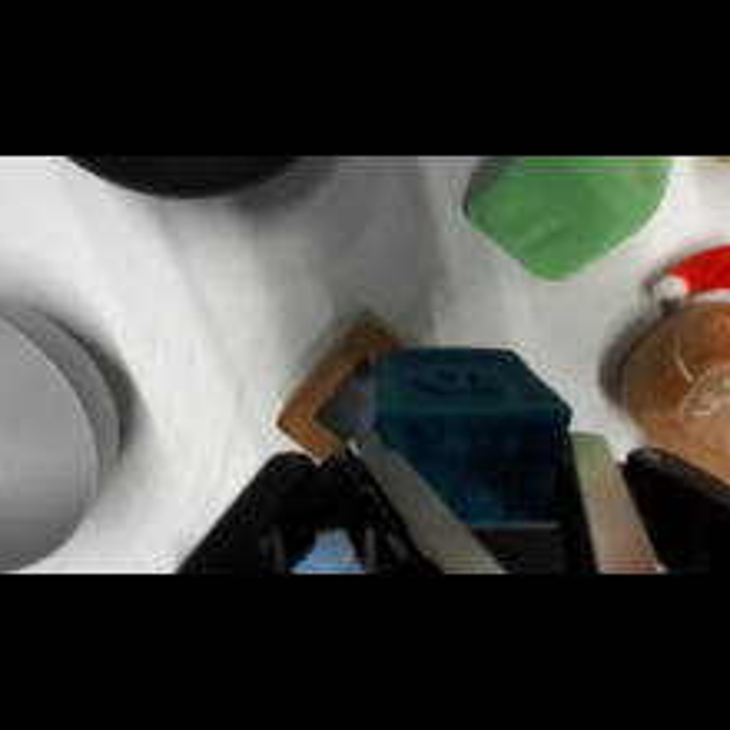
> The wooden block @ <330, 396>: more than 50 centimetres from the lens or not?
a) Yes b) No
b
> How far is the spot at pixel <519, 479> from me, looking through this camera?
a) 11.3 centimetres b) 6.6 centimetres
a
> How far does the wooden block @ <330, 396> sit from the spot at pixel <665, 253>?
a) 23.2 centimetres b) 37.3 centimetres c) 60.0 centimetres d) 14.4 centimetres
a
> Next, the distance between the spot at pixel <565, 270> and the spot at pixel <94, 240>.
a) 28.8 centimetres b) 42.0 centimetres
a
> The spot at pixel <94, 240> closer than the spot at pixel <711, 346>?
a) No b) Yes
a
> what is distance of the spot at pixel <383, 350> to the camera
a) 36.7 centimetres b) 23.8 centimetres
b
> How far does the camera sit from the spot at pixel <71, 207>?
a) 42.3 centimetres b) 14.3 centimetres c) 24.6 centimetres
c
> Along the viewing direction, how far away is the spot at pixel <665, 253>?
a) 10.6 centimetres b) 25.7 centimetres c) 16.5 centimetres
b
